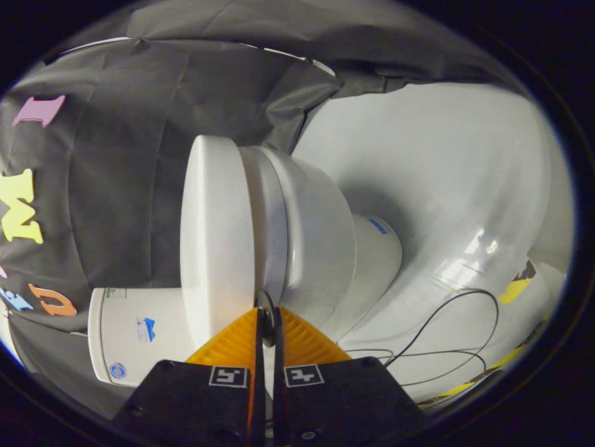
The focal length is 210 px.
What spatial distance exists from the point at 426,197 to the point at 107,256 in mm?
1274

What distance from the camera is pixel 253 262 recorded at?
0.141 m

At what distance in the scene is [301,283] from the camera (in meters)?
0.164

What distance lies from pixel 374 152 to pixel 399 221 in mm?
266

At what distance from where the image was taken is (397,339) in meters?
0.388

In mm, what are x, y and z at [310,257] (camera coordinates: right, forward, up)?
(11, 168, -32)

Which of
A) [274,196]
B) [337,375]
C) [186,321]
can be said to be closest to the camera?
[337,375]

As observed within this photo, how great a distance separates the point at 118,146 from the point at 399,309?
114.9 cm

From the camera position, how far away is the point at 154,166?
0.693 metres

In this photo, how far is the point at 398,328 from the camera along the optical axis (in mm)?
401

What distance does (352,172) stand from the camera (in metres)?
0.641

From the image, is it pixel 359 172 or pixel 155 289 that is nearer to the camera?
pixel 155 289

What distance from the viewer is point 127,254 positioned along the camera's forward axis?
738 millimetres

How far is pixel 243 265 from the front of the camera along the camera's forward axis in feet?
0.452

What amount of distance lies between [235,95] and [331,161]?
20.52 inches

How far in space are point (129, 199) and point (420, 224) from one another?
3.456 feet

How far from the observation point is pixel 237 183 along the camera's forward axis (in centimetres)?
15.4

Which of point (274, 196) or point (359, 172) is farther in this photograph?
point (359, 172)

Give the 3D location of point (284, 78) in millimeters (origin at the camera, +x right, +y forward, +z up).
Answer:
(-25, 650, 686)

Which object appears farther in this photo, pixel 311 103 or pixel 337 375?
pixel 311 103

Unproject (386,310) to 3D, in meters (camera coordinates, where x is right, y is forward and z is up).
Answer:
(0.232, 0.445, -0.247)

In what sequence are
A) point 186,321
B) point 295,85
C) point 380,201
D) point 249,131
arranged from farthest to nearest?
point 249,131, point 295,85, point 380,201, point 186,321

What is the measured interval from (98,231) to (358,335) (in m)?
1.116
